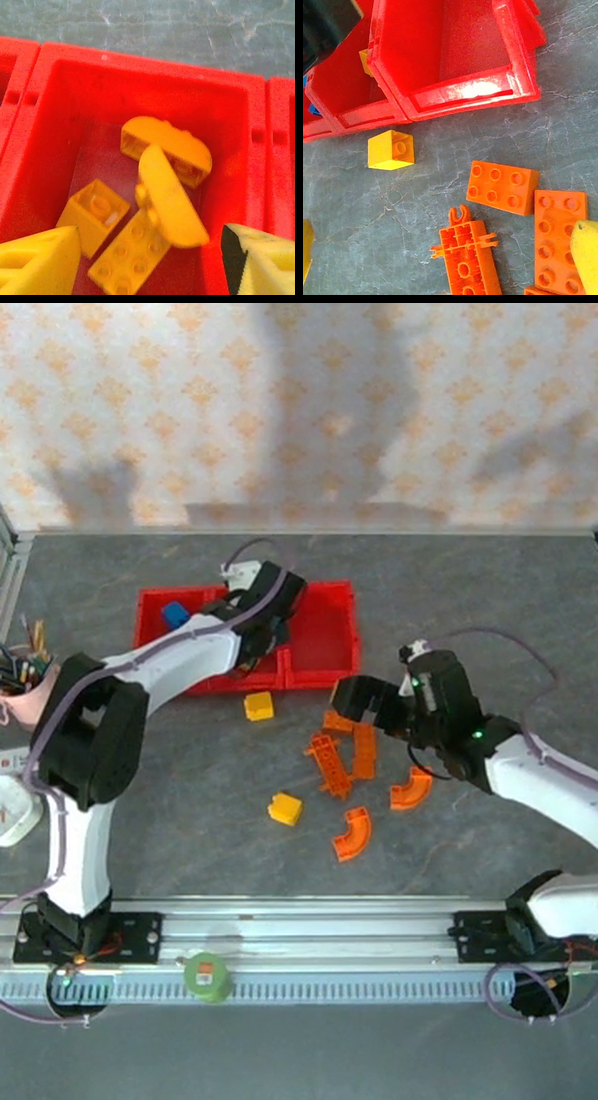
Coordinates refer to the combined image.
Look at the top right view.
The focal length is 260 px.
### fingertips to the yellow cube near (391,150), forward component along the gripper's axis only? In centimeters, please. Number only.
15.2

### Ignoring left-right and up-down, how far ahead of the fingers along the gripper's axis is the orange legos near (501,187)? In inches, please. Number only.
3.2

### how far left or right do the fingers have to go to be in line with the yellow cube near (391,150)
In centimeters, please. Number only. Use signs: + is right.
-5.0

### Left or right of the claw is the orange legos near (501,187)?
right

